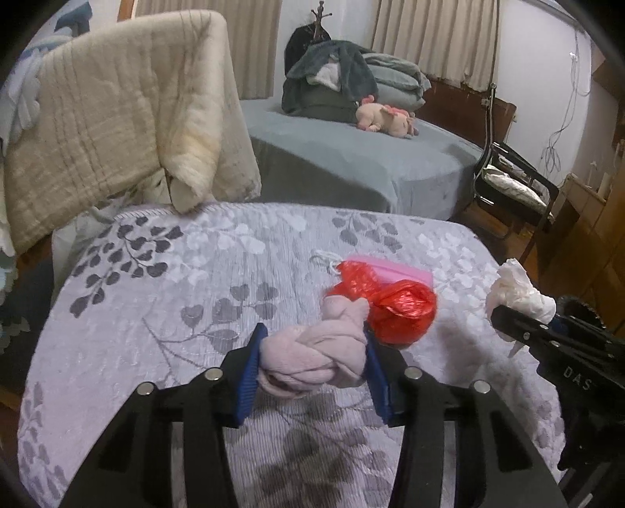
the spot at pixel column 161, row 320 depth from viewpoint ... 16.9 centimetres
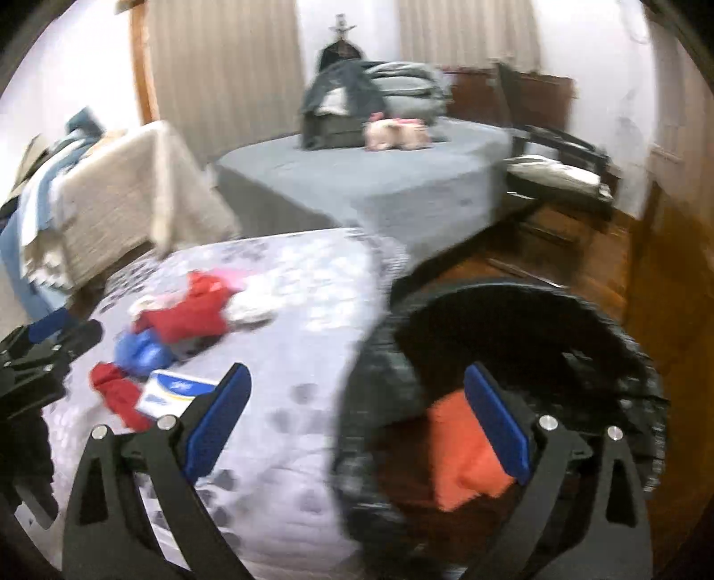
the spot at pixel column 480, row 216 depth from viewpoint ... 106.5 centimetres
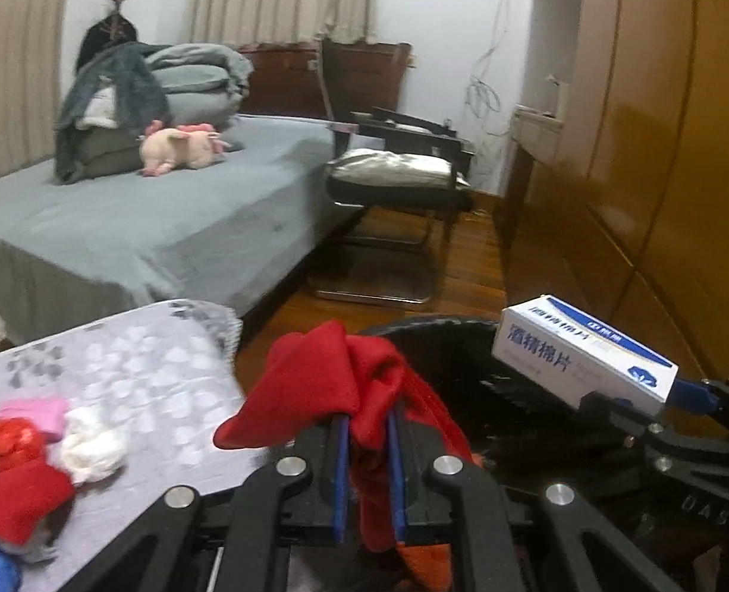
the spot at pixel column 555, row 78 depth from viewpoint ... 155.6 centimetres
